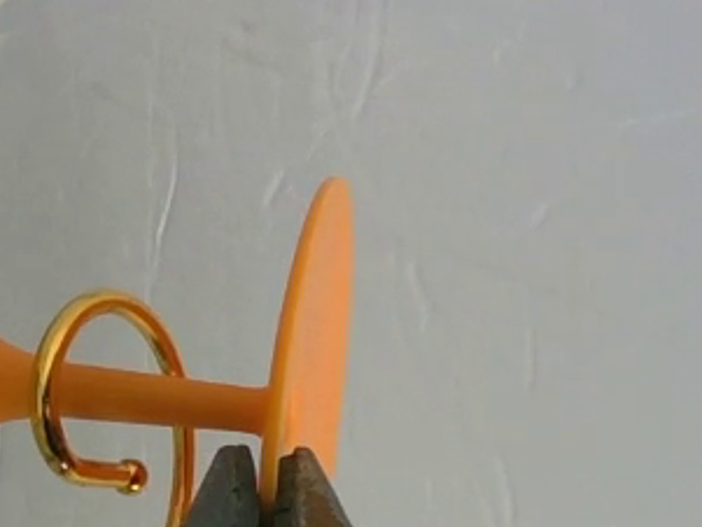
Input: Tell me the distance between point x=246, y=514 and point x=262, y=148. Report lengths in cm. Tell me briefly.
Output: Measured point to point, point x=246, y=514 and point x=262, y=148 are 29.1 cm apart.
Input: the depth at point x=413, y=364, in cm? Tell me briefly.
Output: In camera coordinates, point x=413, y=364 has a depth of 37.0 cm.
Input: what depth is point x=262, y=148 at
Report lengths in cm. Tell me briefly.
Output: From where the picture was taken, point x=262, y=148 is about 39.2 cm away.
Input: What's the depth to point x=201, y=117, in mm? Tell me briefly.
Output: The depth of point x=201, y=117 is 399 mm.
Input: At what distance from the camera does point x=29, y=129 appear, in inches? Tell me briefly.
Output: Measured from the camera, point x=29, y=129 is 16.4 in away.
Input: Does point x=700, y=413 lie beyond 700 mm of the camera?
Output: No
